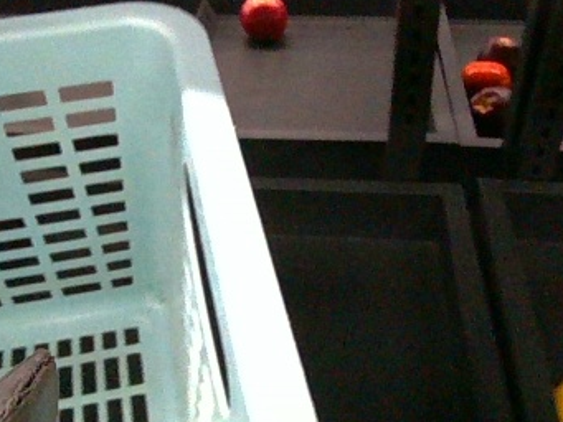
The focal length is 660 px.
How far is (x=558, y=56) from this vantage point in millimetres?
739

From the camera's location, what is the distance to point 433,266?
0.744m

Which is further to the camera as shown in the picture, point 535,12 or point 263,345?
point 535,12

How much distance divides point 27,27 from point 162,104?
6.9cm

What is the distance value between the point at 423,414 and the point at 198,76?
41.1cm

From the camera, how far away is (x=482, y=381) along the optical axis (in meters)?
0.565

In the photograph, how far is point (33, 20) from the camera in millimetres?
302

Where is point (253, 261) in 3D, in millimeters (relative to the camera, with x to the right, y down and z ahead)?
(-9, 16, 208)

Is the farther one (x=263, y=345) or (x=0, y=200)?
(x=0, y=200)

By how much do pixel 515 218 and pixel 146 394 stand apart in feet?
1.840

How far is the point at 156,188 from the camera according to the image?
344 millimetres

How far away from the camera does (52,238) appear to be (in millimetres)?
365

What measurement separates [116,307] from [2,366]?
0.075 m

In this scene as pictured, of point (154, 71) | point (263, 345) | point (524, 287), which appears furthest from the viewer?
point (524, 287)

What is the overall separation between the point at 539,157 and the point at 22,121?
25.50 inches

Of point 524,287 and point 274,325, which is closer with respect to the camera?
point 274,325

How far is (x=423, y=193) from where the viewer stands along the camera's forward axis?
77.8 centimetres

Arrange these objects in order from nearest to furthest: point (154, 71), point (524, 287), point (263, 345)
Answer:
point (263, 345) < point (154, 71) < point (524, 287)

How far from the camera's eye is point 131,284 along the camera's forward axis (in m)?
0.400

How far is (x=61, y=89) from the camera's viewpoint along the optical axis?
0.312 meters

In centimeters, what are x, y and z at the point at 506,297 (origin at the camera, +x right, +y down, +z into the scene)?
(22.3, 8.7, 65.3)

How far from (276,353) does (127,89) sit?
0.576 feet

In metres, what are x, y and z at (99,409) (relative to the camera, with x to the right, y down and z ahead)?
(-0.105, 0.116, 0.376)
